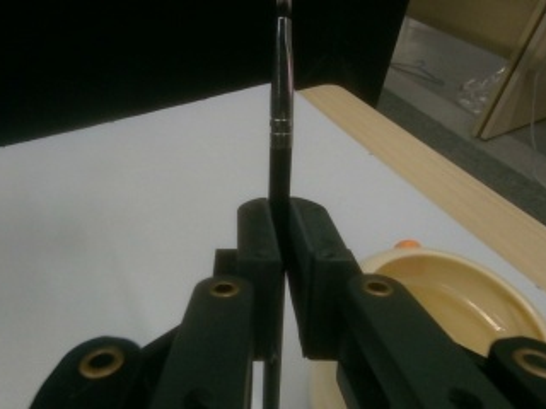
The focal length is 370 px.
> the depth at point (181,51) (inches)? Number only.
26.0
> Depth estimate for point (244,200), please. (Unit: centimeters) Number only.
36.3
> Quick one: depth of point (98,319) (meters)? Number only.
0.263
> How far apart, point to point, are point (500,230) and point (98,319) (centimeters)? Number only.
37.2
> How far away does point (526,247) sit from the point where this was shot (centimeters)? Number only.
36.3
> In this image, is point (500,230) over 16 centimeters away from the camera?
yes
